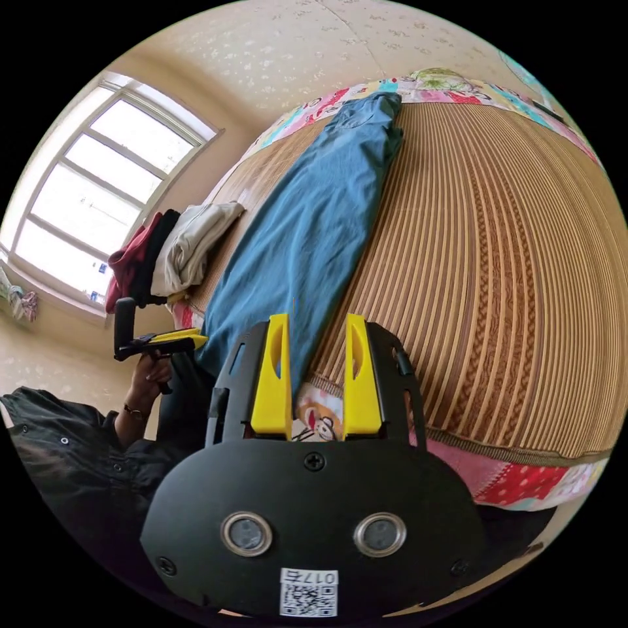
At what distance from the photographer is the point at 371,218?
20.7cm

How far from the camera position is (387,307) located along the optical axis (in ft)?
0.572

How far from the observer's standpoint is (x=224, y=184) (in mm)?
770

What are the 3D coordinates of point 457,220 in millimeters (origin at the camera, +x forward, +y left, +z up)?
(155, -167, 115)

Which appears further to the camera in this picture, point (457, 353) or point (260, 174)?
point (260, 174)

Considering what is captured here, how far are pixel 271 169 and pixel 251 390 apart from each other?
26.34 inches

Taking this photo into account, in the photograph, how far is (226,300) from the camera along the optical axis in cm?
30.7

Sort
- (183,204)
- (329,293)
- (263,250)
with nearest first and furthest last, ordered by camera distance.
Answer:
(329,293) → (263,250) → (183,204)

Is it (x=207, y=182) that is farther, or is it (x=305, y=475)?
(x=207, y=182)

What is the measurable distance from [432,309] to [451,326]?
25 millimetres

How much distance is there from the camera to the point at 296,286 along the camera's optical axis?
0.726 ft

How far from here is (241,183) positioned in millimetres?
592

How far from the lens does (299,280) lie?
223 millimetres

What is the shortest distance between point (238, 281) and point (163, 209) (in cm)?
152.0

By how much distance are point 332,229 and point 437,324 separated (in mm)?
174

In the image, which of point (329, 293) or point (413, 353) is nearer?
point (413, 353)

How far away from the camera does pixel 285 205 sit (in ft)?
1.030

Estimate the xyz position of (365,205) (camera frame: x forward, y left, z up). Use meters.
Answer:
(0.207, -0.067, 0.150)

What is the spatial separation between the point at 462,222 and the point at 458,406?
7.61 inches

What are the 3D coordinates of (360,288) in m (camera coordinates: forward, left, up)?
(0.198, -0.052, 0.036)

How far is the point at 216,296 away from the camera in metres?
0.334

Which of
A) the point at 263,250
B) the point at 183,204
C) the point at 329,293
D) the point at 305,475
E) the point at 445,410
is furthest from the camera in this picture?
the point at 183,204

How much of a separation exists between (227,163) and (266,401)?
74.94 inches
